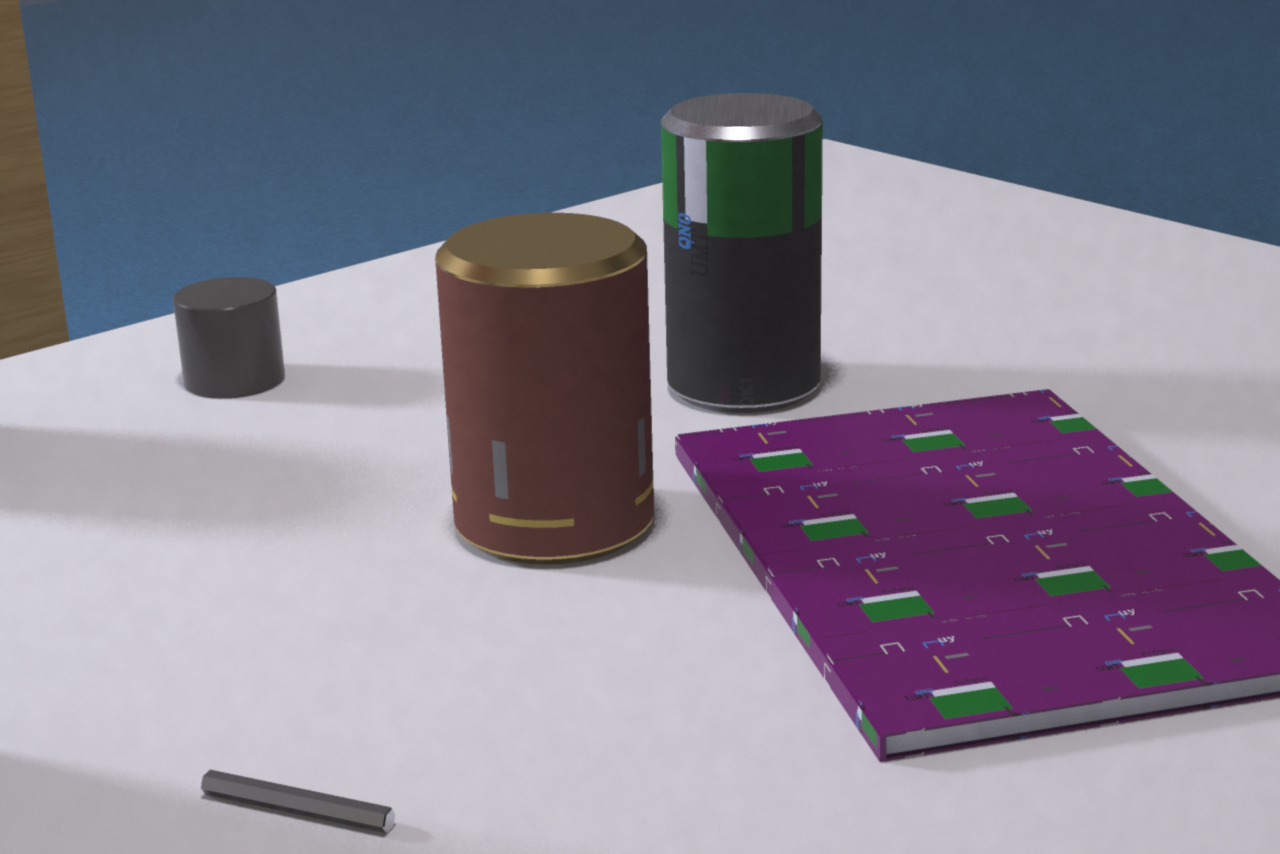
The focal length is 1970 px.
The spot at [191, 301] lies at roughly 850 mm from the camera.
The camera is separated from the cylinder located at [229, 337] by 845 mm.
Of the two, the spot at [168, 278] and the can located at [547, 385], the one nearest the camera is the can located at [547, 385].
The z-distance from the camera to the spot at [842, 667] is 608 mm.
